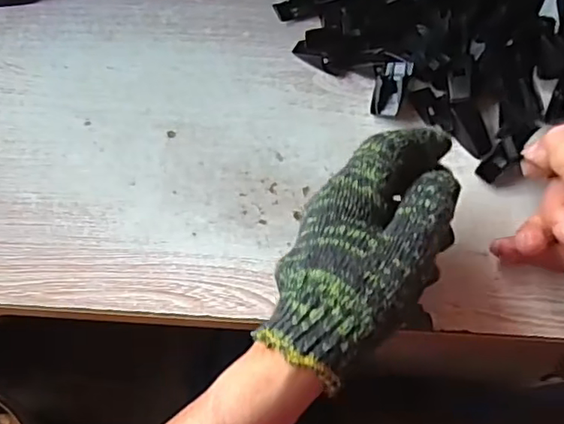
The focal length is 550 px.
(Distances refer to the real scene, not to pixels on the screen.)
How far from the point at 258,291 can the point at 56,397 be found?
0.883 metres

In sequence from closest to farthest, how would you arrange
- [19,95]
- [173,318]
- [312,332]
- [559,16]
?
[312,332] → [173,318] → [19,95] → [559,16]

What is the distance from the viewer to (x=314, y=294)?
29.7 cm

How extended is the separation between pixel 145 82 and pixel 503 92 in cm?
26.5

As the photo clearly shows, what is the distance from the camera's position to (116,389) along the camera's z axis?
3.727 feet

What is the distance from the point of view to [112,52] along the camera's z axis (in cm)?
43.3

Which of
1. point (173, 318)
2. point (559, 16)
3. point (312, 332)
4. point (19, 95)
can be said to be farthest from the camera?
point (559, 16)

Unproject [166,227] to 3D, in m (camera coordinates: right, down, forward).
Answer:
(-0.083, 0.011, 0.379)

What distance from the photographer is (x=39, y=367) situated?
102.6 centimetres

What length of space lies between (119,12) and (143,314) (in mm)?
260

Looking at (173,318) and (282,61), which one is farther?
(282,61)

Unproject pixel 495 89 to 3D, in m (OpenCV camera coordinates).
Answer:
(0.150, -0.088, 0.438)

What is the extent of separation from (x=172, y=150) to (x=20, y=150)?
0.116 m

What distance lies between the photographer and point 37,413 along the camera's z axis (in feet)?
3.366

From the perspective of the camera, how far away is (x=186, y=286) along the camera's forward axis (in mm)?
363

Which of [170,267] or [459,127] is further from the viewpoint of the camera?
[459,127]

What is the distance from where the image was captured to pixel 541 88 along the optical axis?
0.446 m

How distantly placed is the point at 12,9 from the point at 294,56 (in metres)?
0.242

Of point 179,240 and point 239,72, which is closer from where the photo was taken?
point 179,240

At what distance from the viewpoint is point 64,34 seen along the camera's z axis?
43.5 cm

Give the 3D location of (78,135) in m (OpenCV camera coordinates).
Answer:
(-0.156, -0.059, 0.398)

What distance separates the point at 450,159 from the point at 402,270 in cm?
16.6

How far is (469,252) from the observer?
40.1 cm
